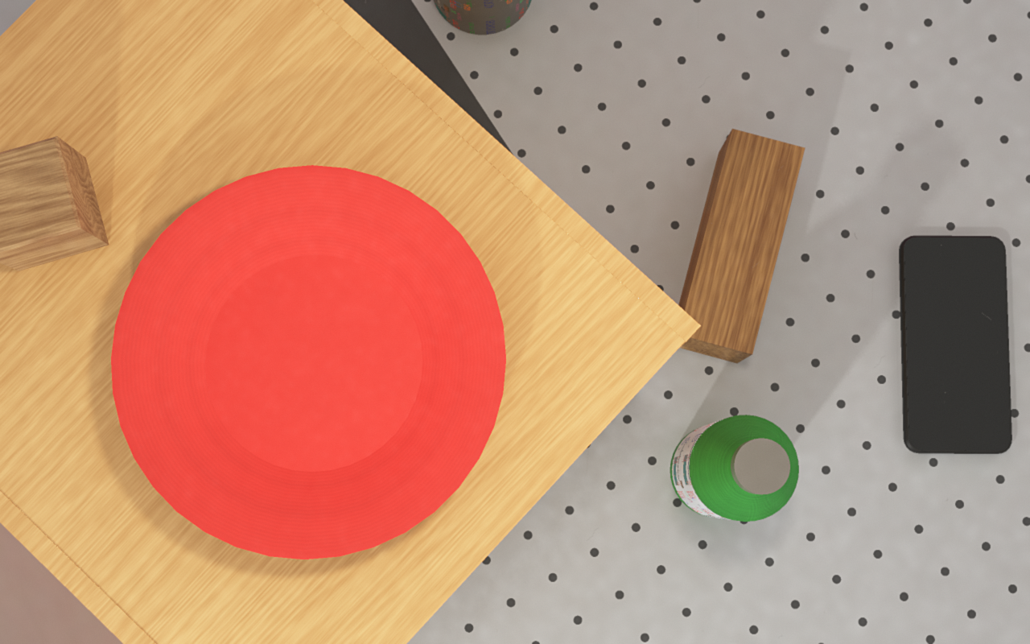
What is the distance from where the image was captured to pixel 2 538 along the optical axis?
1414 mm

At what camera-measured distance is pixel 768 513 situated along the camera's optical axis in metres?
0.793

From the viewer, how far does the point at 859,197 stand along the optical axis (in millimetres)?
947

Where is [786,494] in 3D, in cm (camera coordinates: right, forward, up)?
(15.4, 78.9, -9.8)

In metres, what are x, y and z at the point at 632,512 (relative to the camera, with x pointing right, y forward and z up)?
(0.078, 0.922, -0.126)

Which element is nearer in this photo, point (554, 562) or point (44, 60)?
point (44, 60)

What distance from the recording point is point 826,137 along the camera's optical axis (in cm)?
95.2

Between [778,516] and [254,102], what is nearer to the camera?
[254,102]

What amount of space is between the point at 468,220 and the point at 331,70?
9.3 cm

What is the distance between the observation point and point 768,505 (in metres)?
0.783

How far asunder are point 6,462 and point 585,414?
0.254 metres

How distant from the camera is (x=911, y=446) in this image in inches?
36.15

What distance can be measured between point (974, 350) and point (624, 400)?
1.344 ft

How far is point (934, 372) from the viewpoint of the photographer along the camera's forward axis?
3.030 ft

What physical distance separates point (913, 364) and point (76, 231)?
57.0cm

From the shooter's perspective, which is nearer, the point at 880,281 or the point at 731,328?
the point at 731,328

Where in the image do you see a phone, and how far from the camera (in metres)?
[954, 344], 0.926 metres

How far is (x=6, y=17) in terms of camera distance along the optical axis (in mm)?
966

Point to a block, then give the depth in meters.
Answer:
(739,243), 0.879 meters
